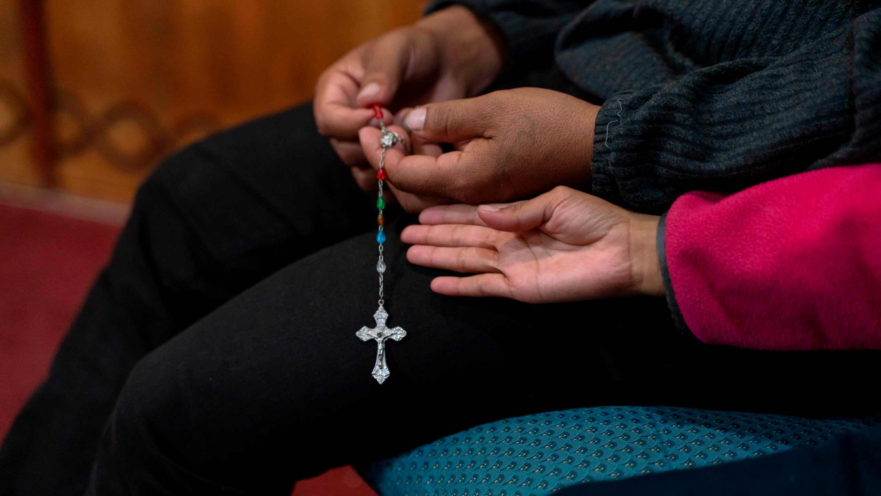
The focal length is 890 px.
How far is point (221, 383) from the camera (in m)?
0.568
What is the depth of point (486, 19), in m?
0.784
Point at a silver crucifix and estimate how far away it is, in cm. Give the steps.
Pixel: (381, 341)
Endpoints: (380, 383), (381, 305)
Size in the image = sqrt((381 - 380)**2 + (383 - 305)**2) = 78 px
Actual size ~ 4.9 cm
Depth = focal length * actual size / size in the image = 890 * 4.9 / 78 = 55.9 cm
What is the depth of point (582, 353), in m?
0.585
